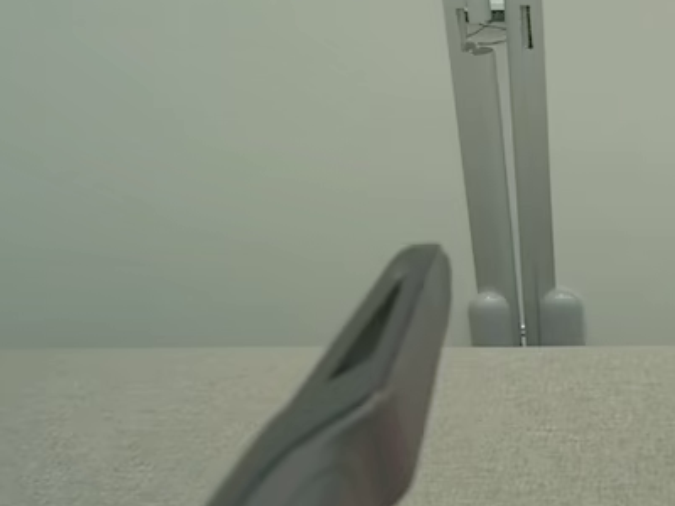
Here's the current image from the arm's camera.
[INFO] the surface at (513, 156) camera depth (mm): 703
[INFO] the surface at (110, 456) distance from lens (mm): 443
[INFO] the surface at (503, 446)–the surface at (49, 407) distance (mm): 248
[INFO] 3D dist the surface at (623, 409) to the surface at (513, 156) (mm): 346
